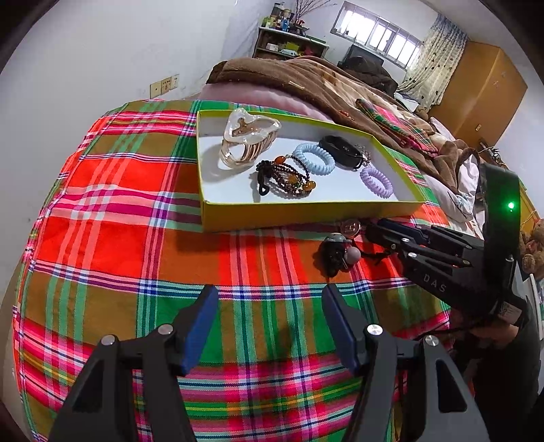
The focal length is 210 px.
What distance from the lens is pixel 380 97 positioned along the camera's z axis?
3.967 feet

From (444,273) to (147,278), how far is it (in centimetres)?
20.3

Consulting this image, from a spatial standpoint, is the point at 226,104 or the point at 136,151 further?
the point at 226,104

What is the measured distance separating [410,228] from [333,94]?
0.586 m

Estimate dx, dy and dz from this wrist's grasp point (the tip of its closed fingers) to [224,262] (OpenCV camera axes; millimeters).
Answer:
(-32, -14, 17)

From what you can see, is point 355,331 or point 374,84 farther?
point 374,84

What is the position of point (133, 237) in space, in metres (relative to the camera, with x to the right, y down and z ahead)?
(-0.102, 0.003, 0.133)

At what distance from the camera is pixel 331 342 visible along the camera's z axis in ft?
0.434

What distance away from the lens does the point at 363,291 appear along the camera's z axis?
0.161 metres

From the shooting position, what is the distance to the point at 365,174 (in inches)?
9.95

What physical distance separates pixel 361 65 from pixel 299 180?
7.553 feet

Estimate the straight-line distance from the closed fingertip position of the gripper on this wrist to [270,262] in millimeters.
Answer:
29

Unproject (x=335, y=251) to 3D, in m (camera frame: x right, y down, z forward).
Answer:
(0.053, 0.014, 0.161)

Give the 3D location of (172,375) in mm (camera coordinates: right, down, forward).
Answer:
(-32, 47, 52)

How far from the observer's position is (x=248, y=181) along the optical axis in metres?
0.195

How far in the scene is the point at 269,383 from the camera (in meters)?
0.108

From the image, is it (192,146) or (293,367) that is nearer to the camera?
(293,367)

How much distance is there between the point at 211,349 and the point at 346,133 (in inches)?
12.86

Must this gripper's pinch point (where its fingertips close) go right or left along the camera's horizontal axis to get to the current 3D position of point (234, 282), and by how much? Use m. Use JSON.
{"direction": "left", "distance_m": 0.024}

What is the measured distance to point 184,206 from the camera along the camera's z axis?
0.163m

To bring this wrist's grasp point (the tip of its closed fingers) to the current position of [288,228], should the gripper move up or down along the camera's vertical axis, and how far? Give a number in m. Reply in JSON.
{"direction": "up", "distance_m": 0.039}

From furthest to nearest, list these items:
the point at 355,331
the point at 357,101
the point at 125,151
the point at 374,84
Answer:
1. the point at 374,84
2. the point at 357,101
3. the point at 125,151
4. the point at 355,331

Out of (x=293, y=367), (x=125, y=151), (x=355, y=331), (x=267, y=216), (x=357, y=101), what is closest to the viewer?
(x=355, y=331)

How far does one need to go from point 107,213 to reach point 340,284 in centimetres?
20.1

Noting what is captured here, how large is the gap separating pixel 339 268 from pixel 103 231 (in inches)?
7.51

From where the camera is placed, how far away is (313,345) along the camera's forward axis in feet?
0.423

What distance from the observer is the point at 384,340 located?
0.064 meters
